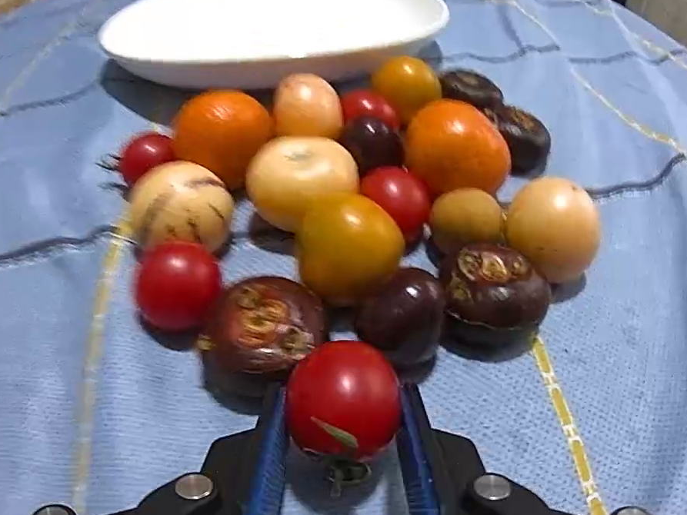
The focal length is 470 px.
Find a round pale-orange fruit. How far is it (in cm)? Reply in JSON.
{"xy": [452, 148], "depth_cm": 17.8}
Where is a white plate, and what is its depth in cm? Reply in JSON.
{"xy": [251, 27], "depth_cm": 34.2}
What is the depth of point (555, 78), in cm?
29.5
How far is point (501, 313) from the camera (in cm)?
14.6
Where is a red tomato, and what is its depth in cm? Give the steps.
Position in the image: (341, 405)
Endpoints: (286, 400), (399, 400)
Span in pixels = 399 - 286 = 113 px
Physical span ≈ 2.6 cm
Distance from the camera = focal length * physical span / span in pixels = 470 * 2.6 / 113 = 10.8 cm
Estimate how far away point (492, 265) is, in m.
0.154
